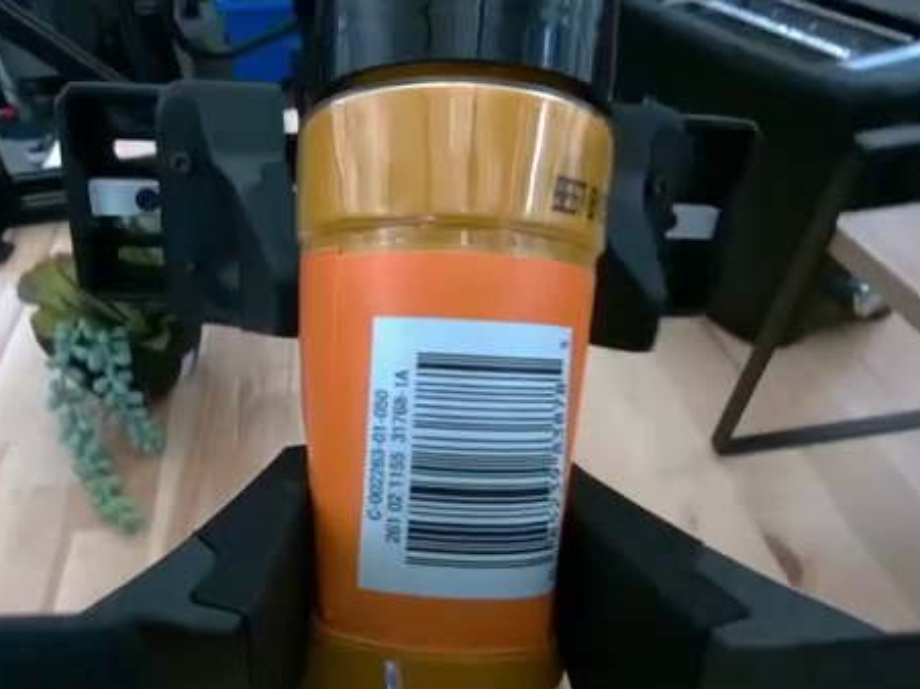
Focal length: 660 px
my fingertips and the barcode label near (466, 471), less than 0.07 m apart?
Yes
